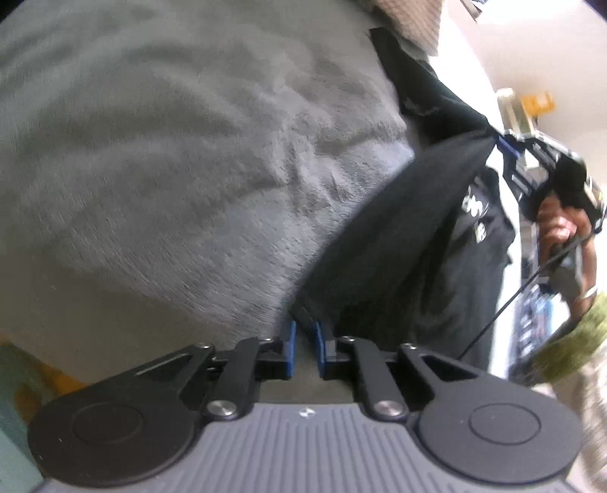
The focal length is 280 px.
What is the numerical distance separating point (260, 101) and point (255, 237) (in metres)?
0.098

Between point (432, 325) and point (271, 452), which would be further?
point (432, 325)

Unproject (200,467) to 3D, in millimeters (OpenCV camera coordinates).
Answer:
(-20, 39, 40)

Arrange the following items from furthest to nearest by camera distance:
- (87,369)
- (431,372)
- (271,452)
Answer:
(87,369)
(431,372)
(271,452)

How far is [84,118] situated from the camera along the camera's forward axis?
4.33 inches

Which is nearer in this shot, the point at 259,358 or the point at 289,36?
the point at 259,358

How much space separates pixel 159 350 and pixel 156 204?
85mm

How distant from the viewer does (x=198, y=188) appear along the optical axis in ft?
0.502

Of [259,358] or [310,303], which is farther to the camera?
[310,303]

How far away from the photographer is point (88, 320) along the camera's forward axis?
4.85 inches

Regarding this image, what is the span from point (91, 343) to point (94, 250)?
5.6 centimetres

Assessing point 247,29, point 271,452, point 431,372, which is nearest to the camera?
point 271,452

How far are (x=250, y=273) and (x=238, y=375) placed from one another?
10.1 cm

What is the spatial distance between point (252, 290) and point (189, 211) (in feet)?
0.201

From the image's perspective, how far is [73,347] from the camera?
4.72 inches

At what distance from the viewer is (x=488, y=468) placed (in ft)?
0.114

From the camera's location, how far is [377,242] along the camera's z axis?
217 mm

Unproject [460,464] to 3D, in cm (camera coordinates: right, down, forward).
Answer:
(3.0, 4.0, 3.8)

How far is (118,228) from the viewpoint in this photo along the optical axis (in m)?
0.129

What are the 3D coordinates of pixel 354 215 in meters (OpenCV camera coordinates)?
(0.038, -0.035, 0.220)

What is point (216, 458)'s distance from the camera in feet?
0.141

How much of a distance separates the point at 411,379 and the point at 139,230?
0.481 ft

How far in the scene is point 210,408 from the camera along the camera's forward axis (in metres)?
0.059
